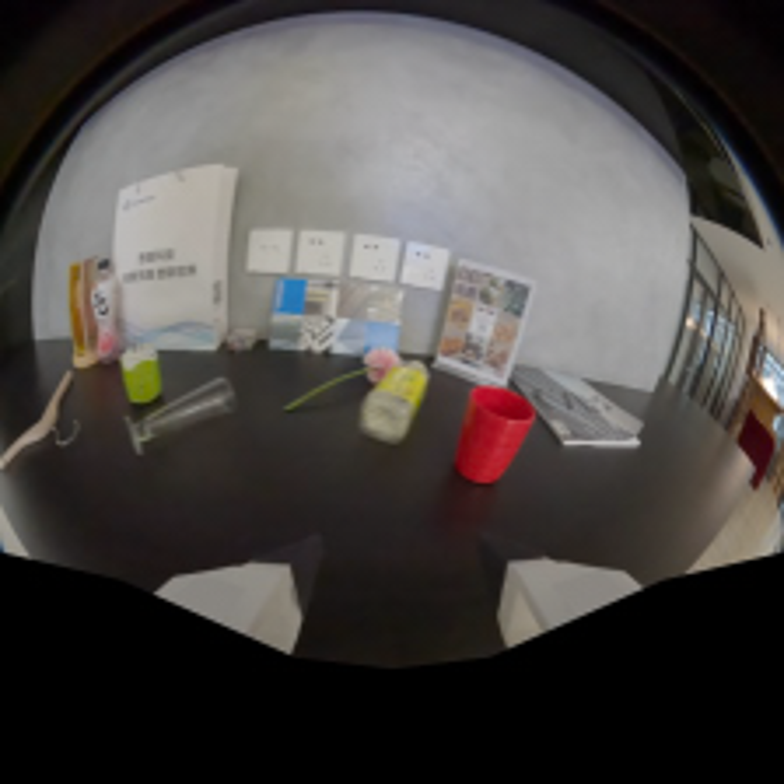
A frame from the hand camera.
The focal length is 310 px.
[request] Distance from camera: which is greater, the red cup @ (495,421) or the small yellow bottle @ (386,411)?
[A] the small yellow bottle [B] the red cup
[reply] [A] the small yellow bottle
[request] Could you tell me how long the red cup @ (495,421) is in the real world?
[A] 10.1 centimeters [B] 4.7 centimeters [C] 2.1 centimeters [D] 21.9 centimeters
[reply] [A] 10.1 centimeters
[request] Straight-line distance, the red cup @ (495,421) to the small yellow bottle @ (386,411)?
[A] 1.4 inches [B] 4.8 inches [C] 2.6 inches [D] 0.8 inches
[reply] [B] 4.8 inches
